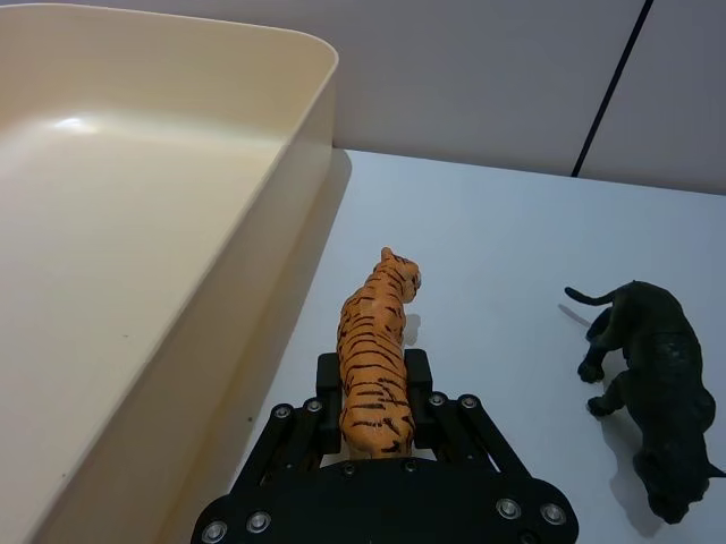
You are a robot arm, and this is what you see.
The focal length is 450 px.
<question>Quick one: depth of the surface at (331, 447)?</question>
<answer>14.7 centimeters</answer>
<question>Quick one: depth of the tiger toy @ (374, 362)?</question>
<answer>15.5 centimeters</answer>
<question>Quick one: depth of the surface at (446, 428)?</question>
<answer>14.0 centimeters</answer>
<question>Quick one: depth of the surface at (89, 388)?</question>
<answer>19.7 centimeters</answer>
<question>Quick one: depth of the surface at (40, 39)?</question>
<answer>30.2 centimeters</answer>
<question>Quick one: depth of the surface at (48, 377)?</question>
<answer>19.9 centimeters</answer>
